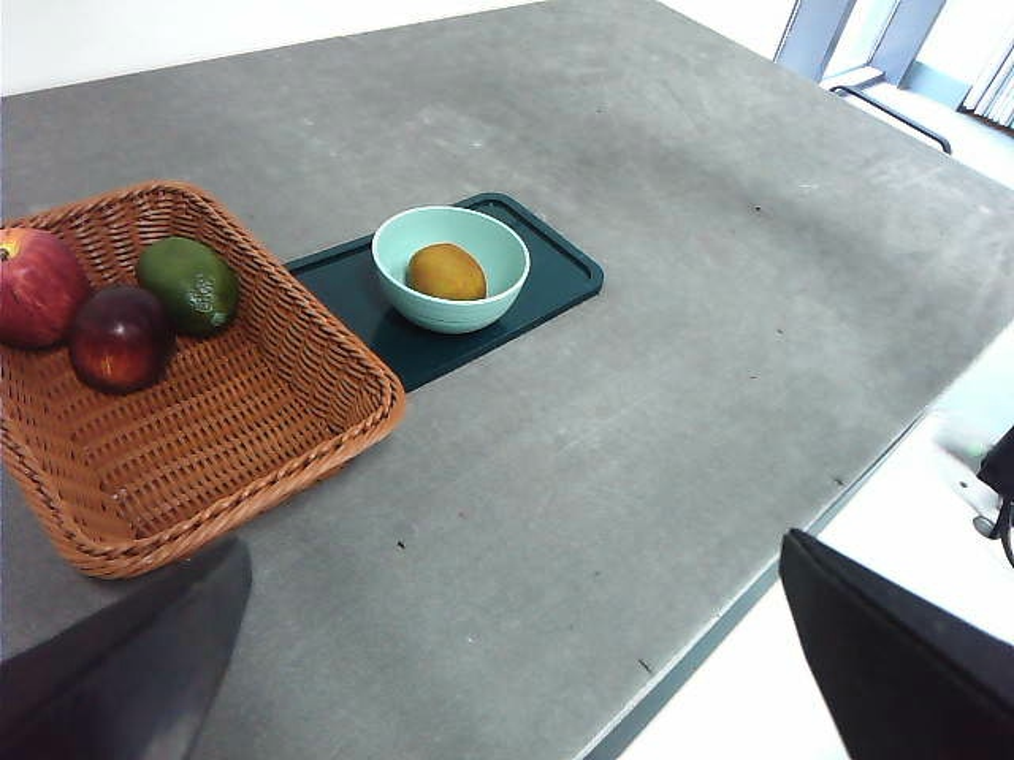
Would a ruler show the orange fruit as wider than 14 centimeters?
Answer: no
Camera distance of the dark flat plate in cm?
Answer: about 64.0 centimeters
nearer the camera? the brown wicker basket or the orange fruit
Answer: the brown wicker basket
